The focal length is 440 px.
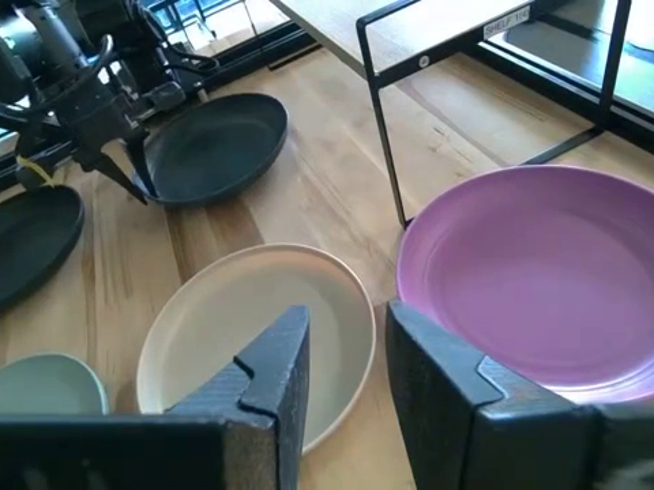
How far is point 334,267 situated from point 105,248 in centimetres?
27.4

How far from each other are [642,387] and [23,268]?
0.56 m

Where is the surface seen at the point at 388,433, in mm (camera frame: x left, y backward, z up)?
(-39, -281, -119)

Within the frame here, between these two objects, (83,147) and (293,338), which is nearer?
(293,338)

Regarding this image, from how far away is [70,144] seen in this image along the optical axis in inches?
25.02

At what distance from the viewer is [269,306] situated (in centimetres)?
36.7

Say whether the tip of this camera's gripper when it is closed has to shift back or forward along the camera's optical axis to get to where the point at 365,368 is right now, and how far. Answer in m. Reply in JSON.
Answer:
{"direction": "forward", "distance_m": 0.184}

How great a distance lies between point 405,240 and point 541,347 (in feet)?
0.39

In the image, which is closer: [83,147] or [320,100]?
[83,147]

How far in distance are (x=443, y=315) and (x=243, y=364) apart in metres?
0.27

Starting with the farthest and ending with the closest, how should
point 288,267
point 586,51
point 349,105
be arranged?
point 586,51 → point 349,105 → point 288,267

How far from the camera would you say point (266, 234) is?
42.8 centimetres

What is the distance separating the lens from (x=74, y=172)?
2.008 feet

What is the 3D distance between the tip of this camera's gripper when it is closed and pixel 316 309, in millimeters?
248

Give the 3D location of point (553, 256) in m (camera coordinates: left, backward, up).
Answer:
(-0.165, -0.331, -0.009)

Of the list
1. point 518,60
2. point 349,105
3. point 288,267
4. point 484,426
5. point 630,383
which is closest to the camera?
point 484,426

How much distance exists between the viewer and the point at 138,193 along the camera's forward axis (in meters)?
0.48

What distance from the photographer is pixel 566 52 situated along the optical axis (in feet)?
6.37

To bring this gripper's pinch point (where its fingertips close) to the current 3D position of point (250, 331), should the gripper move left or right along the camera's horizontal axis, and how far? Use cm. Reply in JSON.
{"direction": "left", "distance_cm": 6.8}

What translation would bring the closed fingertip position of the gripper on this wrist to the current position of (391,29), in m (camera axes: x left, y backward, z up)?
(-0.034, -0.164, 0.151)

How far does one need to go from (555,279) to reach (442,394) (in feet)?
0.93

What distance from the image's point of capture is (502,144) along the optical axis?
0.43 metres

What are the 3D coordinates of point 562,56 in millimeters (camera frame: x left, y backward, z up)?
(-1000, -1926, 805)

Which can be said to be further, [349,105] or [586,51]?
[586,51]

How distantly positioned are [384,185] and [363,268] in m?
0.10

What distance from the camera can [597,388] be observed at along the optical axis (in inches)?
10.16

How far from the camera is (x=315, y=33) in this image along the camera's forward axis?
0.36m
